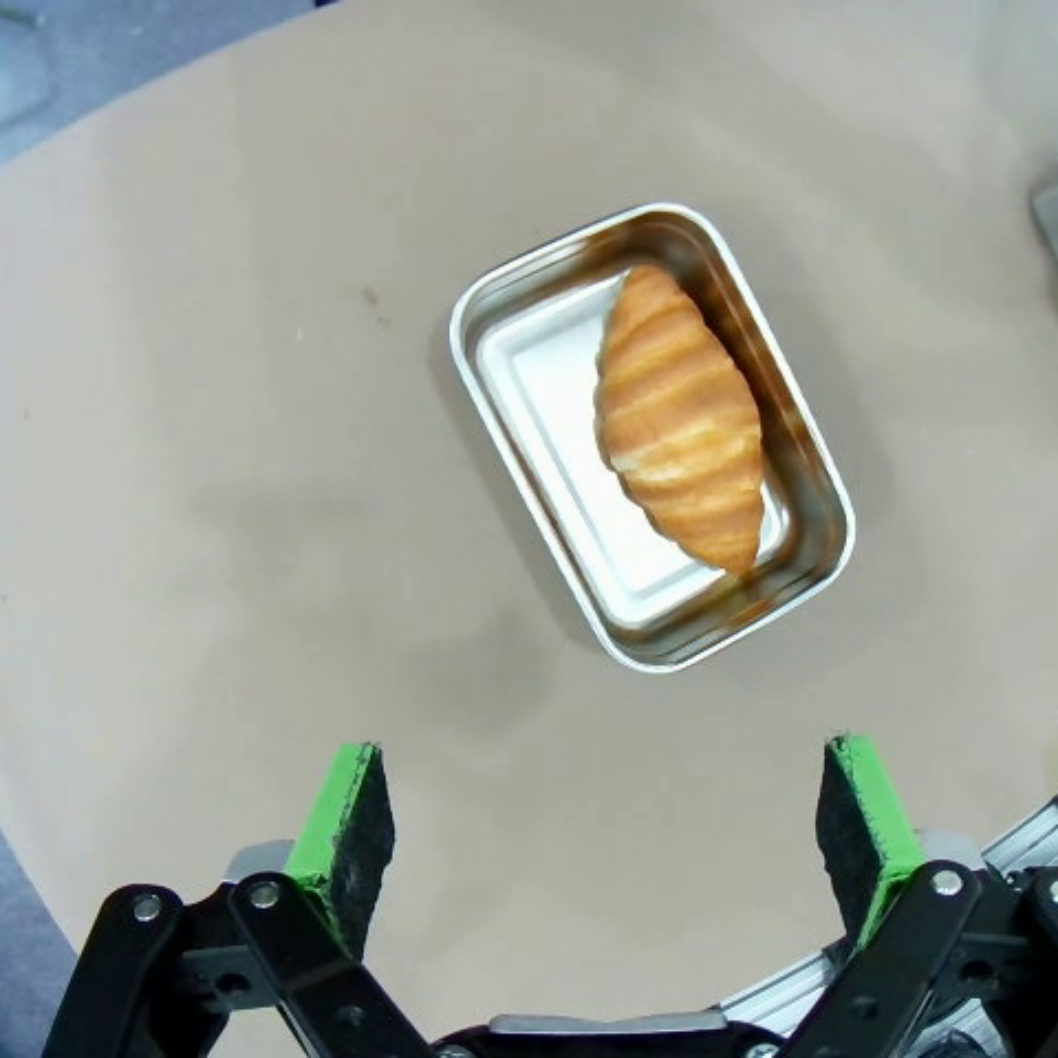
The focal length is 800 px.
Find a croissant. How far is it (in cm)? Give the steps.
Position in the image: (679, 419)
Edges: (679, 289), (679, 545)
Apparent span = 545 − 289 = 256 px
Physical span ≈ 11.5 cm
Depth = focal length × physical span ÷ apparent span = 800 × 11.5 ÷ 256 = 35.9 cm
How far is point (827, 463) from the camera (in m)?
0.334
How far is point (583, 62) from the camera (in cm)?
36.4
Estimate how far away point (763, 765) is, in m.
0.399
